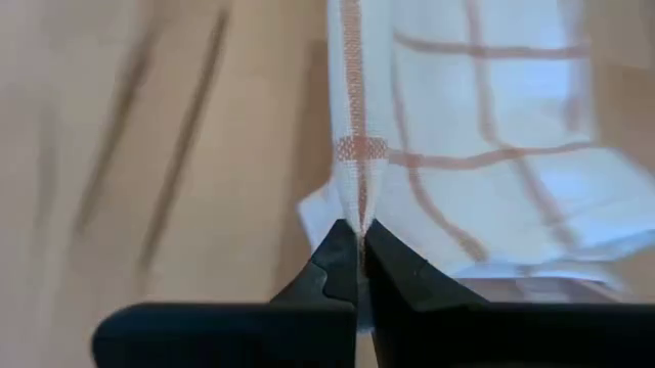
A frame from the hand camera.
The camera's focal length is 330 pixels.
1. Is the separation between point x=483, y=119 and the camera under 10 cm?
no
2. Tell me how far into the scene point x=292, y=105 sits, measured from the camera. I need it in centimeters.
16.9
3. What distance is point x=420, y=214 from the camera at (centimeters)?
15.9
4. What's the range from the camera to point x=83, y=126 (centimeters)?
15.3
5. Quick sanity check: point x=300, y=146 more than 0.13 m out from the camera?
yes
